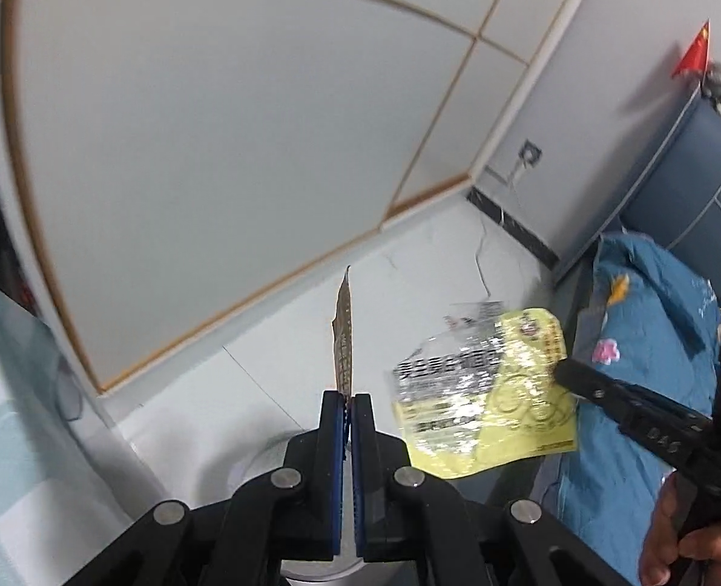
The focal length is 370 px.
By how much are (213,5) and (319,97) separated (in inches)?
8.45

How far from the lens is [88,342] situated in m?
0.37

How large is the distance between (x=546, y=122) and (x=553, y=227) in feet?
1.42

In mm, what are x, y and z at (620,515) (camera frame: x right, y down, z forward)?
(299, 244, 288)

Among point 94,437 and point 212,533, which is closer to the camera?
point 212,533

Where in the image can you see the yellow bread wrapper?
(489, 390)

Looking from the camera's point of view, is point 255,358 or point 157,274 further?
point 255,358

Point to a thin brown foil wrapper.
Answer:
(343, 342)

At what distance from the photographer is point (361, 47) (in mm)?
402

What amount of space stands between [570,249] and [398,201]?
2.596ft

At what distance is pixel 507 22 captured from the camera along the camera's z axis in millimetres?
645

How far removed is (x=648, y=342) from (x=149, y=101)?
707mm

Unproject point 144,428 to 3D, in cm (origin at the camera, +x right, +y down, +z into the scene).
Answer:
(-39.2, 24.3, 56.4)

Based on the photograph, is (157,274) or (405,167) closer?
(157,274)

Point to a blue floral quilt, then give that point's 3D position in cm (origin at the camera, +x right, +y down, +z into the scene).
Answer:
[646,312], at (48.8, 2.5, 49.6)

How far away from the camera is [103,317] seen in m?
0.38

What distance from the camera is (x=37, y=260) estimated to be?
0.808 feet

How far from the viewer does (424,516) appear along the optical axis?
0.06m

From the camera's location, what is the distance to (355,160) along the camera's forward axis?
24.60 inches

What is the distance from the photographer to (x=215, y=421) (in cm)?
63.2
